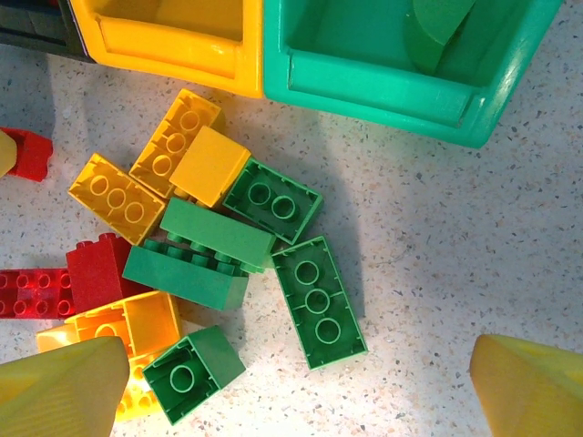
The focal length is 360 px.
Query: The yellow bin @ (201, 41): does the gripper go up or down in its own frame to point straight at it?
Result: Up.
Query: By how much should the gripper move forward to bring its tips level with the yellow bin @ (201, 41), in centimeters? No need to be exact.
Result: 15 centimeters.
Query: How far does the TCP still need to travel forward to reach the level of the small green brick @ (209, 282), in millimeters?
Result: 89 millimeters.
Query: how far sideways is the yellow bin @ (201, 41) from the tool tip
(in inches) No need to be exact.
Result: Left by 2 inches.
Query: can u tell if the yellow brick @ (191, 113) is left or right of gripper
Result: Left.
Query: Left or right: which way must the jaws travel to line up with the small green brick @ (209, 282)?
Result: Left.
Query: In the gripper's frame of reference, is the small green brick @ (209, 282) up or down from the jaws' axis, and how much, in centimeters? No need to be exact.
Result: Down by 4 centimeters.
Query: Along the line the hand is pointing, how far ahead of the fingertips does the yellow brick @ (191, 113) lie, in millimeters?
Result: 158 millimeters.
